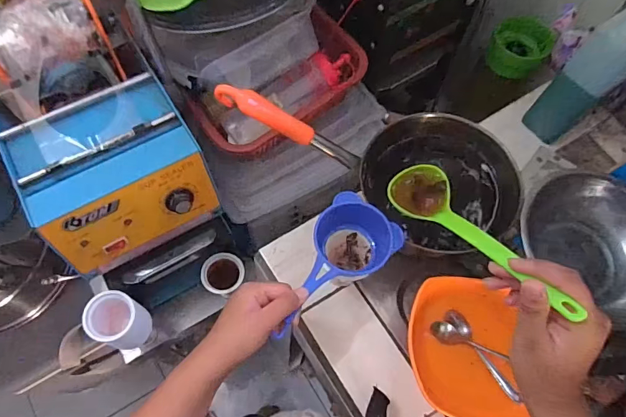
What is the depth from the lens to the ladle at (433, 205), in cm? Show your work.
Edge pixels: (387, 185), (587, 315)
Physical span across the view ≈ 21.7 cm
Span in the image = √((587 - 387)² + (315 - 185)²) = 239 px
Focal length ≈ 420 px
Distance from the camera = focal length · physical span / span in the image = 420 · 21.7 / 239 = 38.1 cm
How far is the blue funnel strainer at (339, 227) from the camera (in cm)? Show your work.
Edge pixels: (379, 210), (306, 293)
Physical span across the view ≈ 12.6 cm
Span in the image = √((379 - 306)² + (293 - 210)²) = 111 px
Distance from the camera = focal length · physical span / span in the image = 420 · 12.6 / 111 = 47.7 cm
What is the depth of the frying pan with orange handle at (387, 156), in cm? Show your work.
Edge pixels: (220, 84), (451, 253)
Physical span across the view ≈ 35.3 cm
Span in the image = √((451 - 220)² + (253 - 84)²) = 286 px
Distance from the camera = focal length · physical span / span in the image = 420 · 35.3 / 286 = 51.8 cm
